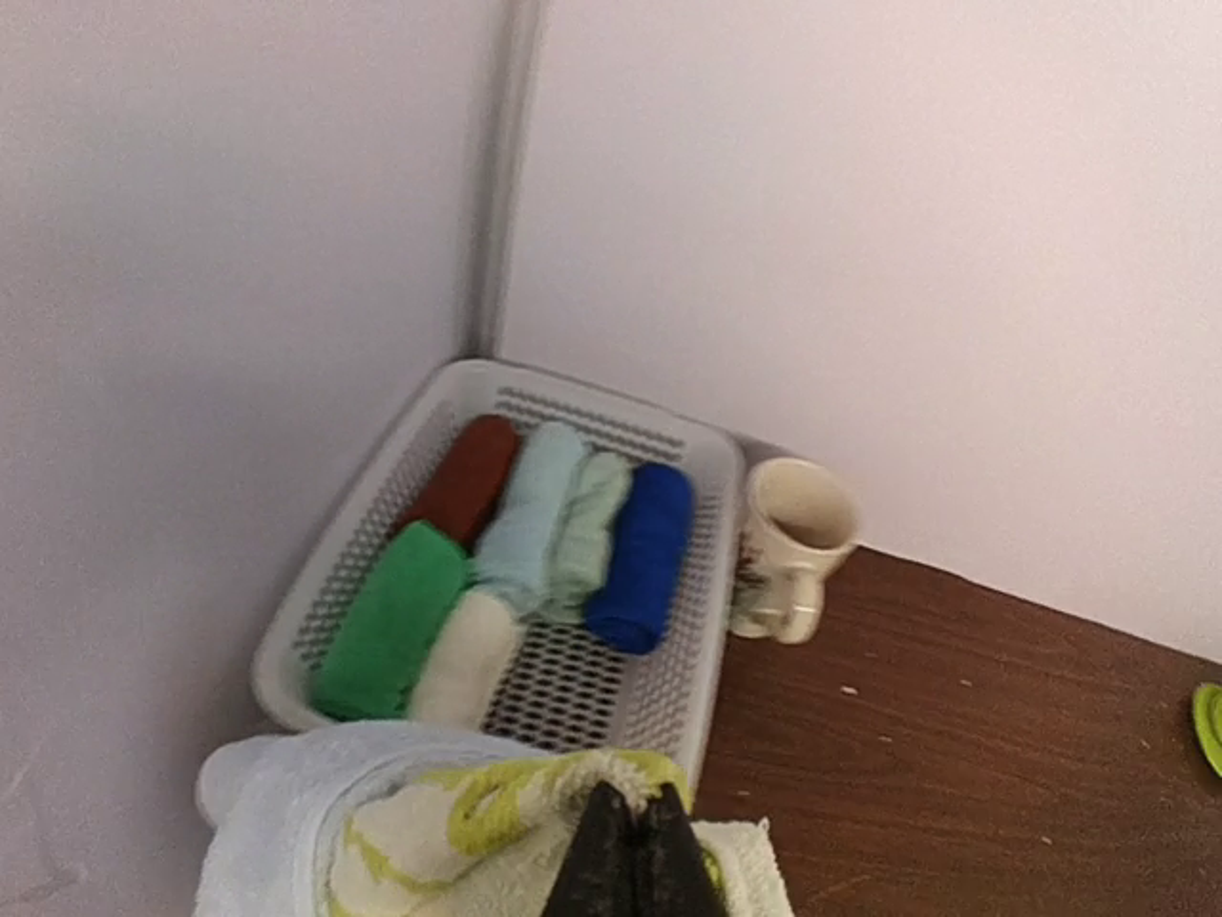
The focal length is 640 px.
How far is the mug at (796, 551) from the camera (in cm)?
47.3
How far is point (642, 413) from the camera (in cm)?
54.7
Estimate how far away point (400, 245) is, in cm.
38.8
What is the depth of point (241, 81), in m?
0.188
